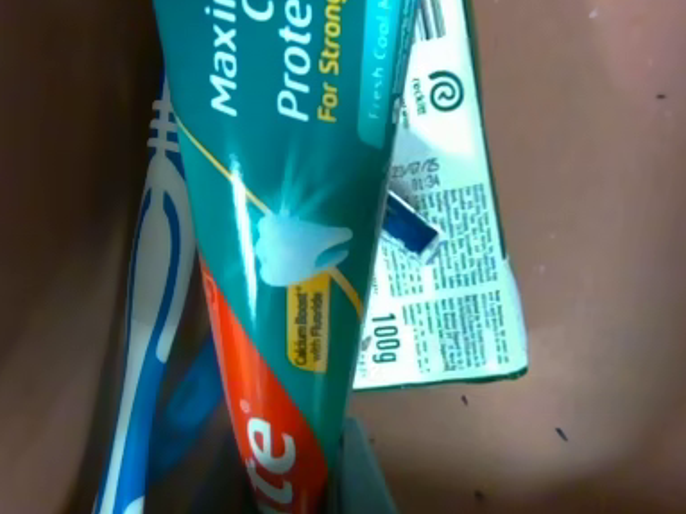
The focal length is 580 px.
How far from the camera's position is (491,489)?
160mm

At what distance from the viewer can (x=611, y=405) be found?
0.15 meters

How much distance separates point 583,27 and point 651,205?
1.69 inches

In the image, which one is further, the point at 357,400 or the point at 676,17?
the point at 357,400

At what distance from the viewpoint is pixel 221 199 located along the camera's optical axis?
6.3cm

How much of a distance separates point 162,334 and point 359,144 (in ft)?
0.22

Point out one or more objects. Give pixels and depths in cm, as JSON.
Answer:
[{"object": "toothbrush", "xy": [154, 317], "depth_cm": 11.1}, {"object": "packet", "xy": [450, 246], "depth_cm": 11.9}, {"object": "toothpaste tube", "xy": [271, 192], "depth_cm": 6.2}]

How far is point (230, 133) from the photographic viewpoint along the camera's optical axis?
61 mm

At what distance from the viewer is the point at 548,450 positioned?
0.512 feet

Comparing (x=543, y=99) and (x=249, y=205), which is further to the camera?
(x=543, y=99)

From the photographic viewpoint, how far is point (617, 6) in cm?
13.4

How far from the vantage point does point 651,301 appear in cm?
14.6

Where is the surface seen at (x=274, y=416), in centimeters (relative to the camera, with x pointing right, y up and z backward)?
(-0.8, -1.9, -6.9)

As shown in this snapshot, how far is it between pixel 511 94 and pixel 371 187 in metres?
0.09

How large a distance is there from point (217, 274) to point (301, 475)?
0.091 ft

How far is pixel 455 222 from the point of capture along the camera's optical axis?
0.12 metres

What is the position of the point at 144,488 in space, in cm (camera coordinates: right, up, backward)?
(-4.2, -4.9, -12.0)
